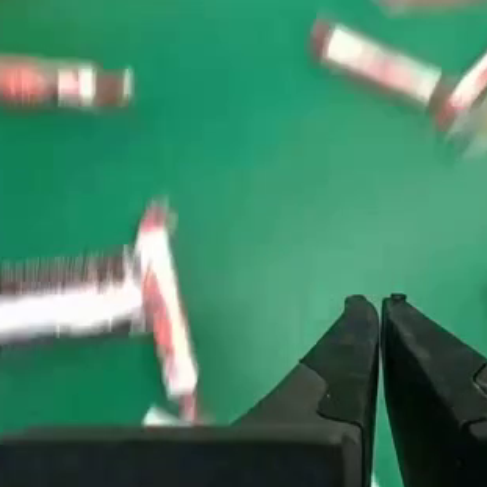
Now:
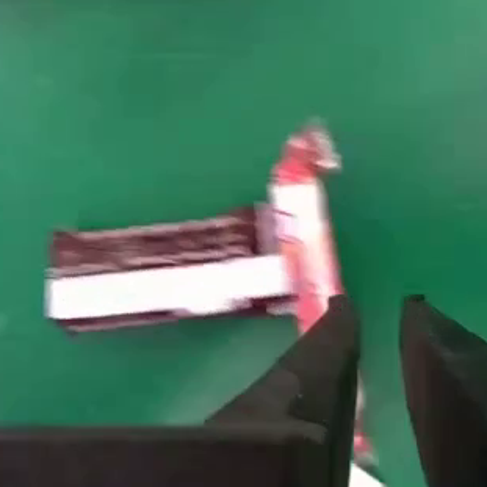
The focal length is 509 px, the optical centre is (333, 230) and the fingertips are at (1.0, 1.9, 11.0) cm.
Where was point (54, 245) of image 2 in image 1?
out of view
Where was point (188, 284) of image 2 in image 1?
[68, 308]
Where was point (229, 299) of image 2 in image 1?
[97, 323]
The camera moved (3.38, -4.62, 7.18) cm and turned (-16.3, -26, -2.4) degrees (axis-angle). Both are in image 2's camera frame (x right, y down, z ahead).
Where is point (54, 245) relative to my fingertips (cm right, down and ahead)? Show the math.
Same point in image 1: out of view, so can't triangulate
Depth ≈ 13.6 cm
Right of the camera = (x - centre x) · depth / focal length = (54 - 333) · 13.6 / 509 = -7.5 cm
Down from the camera = (y - centre y) · depth / focal length = (245 - 230) · 13.6 / 509 = 0.4 cm
From the fingertips = (right, down, depth) - fingertips = (-7.5, 0.4, 13.6) - (1.0, 1.9, 11.0) = (-8.5, -1.5, 2.6) cm
Is that point where the fingertips would close? no
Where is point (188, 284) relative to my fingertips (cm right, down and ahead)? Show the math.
Same point in image 1: (68, 308)
Lens distortion: small
With the camera's turn undone = (68, 308) rotated by (16.3, 26, 2.4) degrees = (321, 154)
Disparity in x = 321 - 188 = 133 px
Pixels from centre = 321 - 333 = -12 px
Depth = (focal length · move right - pixels from centre · move ahead) / disparity = (509 · 3.38 - (-12) · 7.18) / 133 = (1720.42 - (-86.16)) / 133 = 1806.58 / 133 = 13.6 cm
Right of the camera = (x - centre x) · depth / focal length = (188 - 333) · 13.6 / 509 = -3.9 cm
Down from the camera = (y - centre y) · depth / focal length = (284 - 230) · 13.6 / 509 = 1.4 cm
From the fingertips = (right, down, depth) - fingertips = (-3.9, 1.4, 13.6) - (1.0, 1.9, 11.0) = (-4.9, -0.5, 2.6) cm
Is that point where the fingertips would close? no
